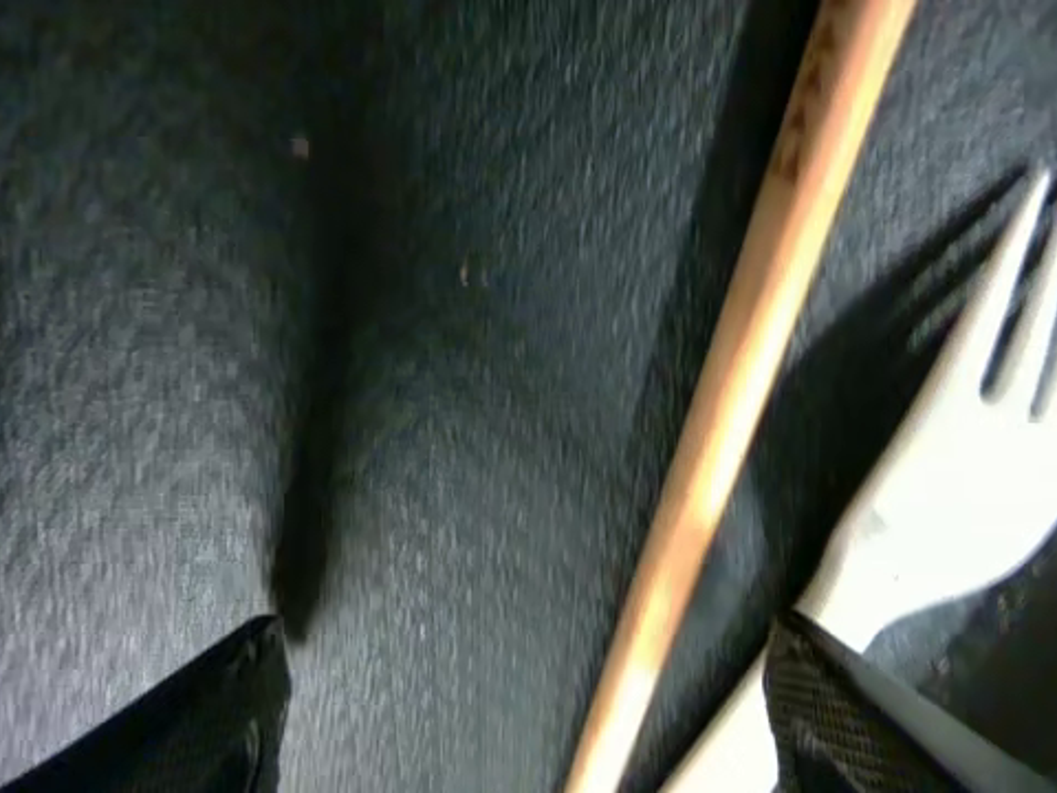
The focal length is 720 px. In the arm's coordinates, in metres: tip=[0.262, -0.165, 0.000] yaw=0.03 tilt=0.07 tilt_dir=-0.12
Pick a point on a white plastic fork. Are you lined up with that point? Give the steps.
White plastic fork: pixel (954, 514)
Spot straight below the gripper: (521, 611)
Offset right in the image ≈ 0.052 m
Offset up in the image ≈ 0.022 m
Image right, in the arm's axes = (cos(yaw), sin(yaw)) = (cos(0.03), sin(0.03)) = (1.000, 0.030)
Image up, in the arm's axes = (-sin(yaw), cos(yaw)) = (-0.030, 1.000)
Move = offset right * image right + offset up * image up = 0.052 * (1.000, 0.030) + 0.022 * (-0.030, 1.000) = (0.051, 0.024) m
Goal = tip + move = (0.262, -0.165) + (0.051, 0.024) = (0.313, -0.141) m
Length of the move = sqrt(0.051^2 + 0.024^2) = 0.056 m
Lined up (within 0.02 m)? 0.056 >= 0.02, so no
